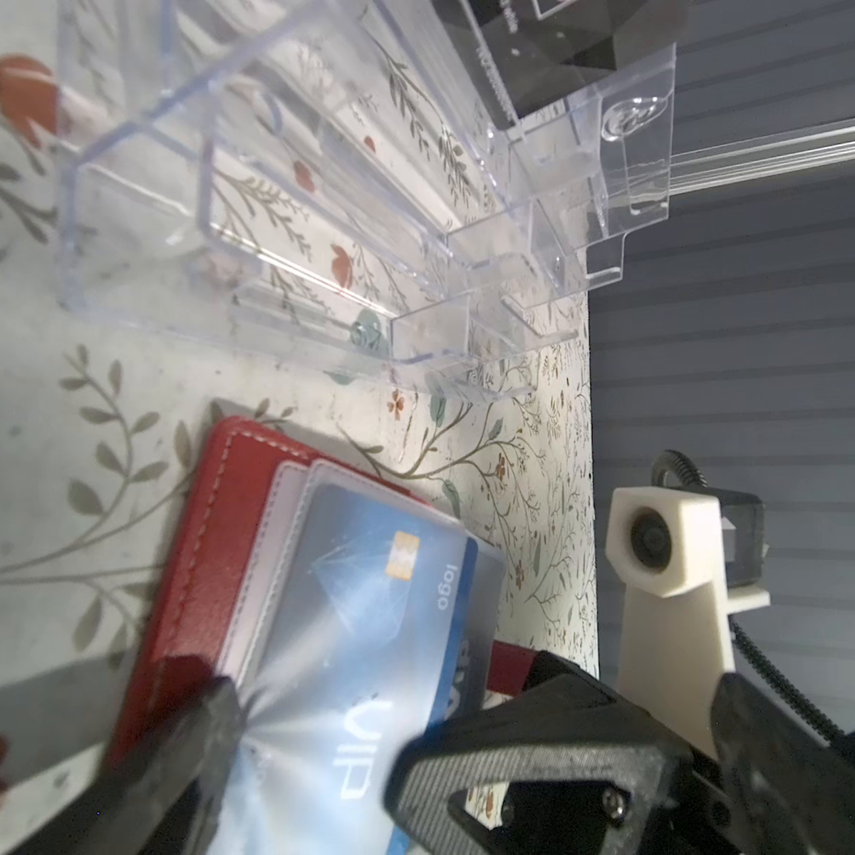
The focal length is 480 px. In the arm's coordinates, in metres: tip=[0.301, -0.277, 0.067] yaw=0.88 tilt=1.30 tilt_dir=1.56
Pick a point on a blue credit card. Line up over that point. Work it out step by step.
Blue credit card: at (380, 605)
Spot straight below the gripper: (328, 680)
Gap right in the picture ~ 0.014 m
Gap up in the picture ~ 0.013 m
Picture right, in the arm's axes = (cos(yaw), sin(yaw)) = (cos(0.88), sin(0.88)) = (0.637, 0.771)
Picture up, in the arm's axes = (-sin(yaw), cos(yaw)) = (-0.771, 0.637)
Move = gap right * picture right + gap up * picture up = 0.014 * (0.637, 0.771) + 0.013 * (-0.771, 0.637) = (-0.001, 0.019) m
Target = tip + move = (0.301, -0.277) + (-0.001, 0.019) = (0.300, -0.258) m
Distance to move = sqrt((-0.001)**2 + 0.019**2) = 0.019 m
Already lined up (within 0.02 m)? 0.019 < 0.02, so yes
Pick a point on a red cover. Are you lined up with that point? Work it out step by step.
Red cover: at (202, 562)
Spot straight below the gripper: (328, 680)
Gap right in the picture ~ -0.027 m
Gap up in the picture ~ 0.025 m
Picture right, in the arm's axes = (cos(yaw), sin(yaw)) = (cos(0.88), sin(0.88)) = (0.637, 0.771)
Picture up, in the arm's axes = (-sin(yaw), cos(yaw)) = (-0.771, 0.637)
Move = gap right * picture right + gap up * picture up = -0.027 * (0.637, 0.771) + 0.025 * (-0.771, 0.637) = (-0.036, -0.005) m
Target = tip + move = (0.301, -0.277) + (-0.036, -0.005) = (0.265, -0.282) m
Distance to move = sqrt((-0.036)**2 + (-0.005)**2) = 0.036 m
Lined up (within 0.02 m)? 0.036 >= 0.02, so no
